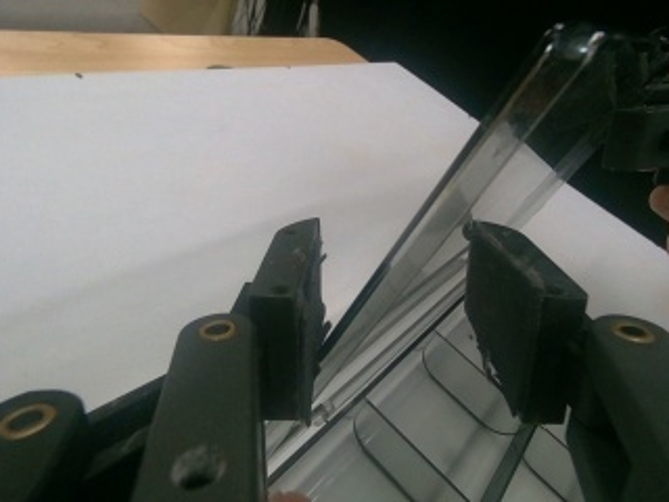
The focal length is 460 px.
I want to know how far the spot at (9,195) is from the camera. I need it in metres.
0.220 m

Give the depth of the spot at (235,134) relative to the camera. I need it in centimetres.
33.0 cm

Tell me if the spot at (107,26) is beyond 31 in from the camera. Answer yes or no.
yes

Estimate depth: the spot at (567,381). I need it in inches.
2.9 in

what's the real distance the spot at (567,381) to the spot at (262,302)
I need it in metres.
0.053 m

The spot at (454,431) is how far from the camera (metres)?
0.210 m

